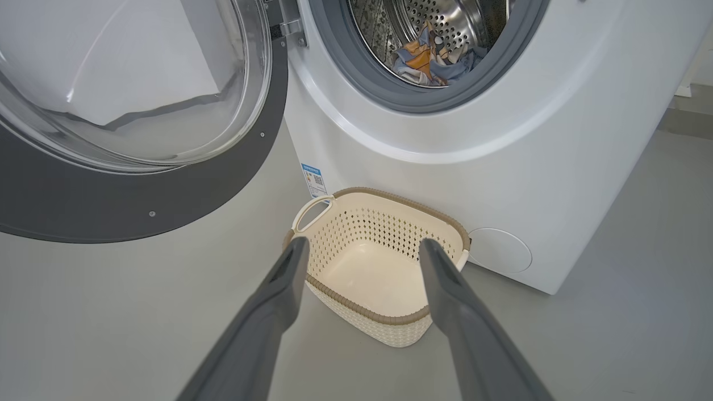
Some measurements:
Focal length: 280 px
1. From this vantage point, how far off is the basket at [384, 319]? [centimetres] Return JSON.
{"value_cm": 34.1}
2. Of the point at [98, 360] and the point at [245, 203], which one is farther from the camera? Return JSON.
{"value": "point at [245, 203]"}
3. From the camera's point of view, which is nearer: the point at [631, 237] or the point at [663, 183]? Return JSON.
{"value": "point at [631, 237]"}
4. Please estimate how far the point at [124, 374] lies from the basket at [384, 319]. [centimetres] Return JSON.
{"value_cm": 48.3}
